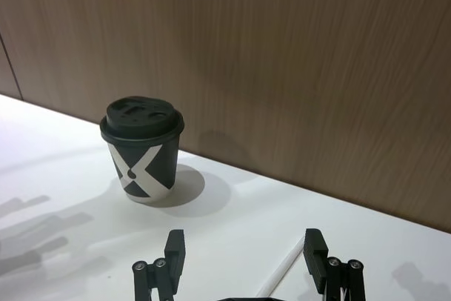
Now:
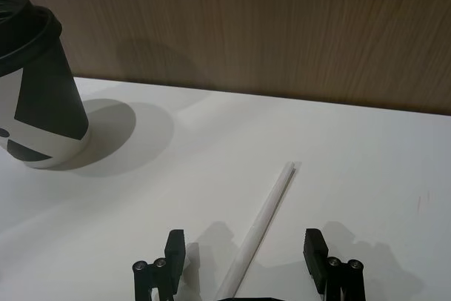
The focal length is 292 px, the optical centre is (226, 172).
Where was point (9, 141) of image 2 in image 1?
[133, 181]
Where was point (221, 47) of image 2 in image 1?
[272, 148]
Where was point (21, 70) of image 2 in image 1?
[161, 145]
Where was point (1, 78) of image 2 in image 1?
[150, 147]
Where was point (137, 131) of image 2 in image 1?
[205, 192]
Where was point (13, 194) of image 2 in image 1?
[120, 215]
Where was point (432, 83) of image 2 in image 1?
[413, 201]
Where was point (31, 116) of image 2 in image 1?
[153, 170]
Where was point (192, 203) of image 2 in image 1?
[238, 247]
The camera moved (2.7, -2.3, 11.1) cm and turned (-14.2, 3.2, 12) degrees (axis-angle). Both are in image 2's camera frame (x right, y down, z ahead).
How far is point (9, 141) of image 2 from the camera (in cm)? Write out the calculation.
In image 1: (133, 181)
Lens distortion: small
Without the rotation = (133, 181) rotated by (14.2, -3.2, -12) degrees = (110, 129)
Disparity in x = 110 - 9 = 101 px
Pixels from centre = 110 - 226 = -116 px
Depth = (focal length · move right - pixels from centre · move ahead) / disparity = (292 · 2.7 - (-116) · 11.1) / 101 = (788.4 - (-1287.6)) / 101 = 2076 / 101 = 20.6 cm
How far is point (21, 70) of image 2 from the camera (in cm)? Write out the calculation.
In image 1: (161, 145)
Lens distortion: small
Without the rotation = (161, 145) rotated by (14.2, -3.2, -12) degrees = (128, 86)
Disparity in x = 128 - 21 = 107 px
Pixels from centre = 128 - 226 = -98 px
Depth = (focal length · move right - pixels from centre · move ahead) / disparity = (292 · 2.7 - (-98) · 11.1) / 107 = (788.4 - (-1087.8)) / 107 = 1876.2 / 107 = 17.5 cm
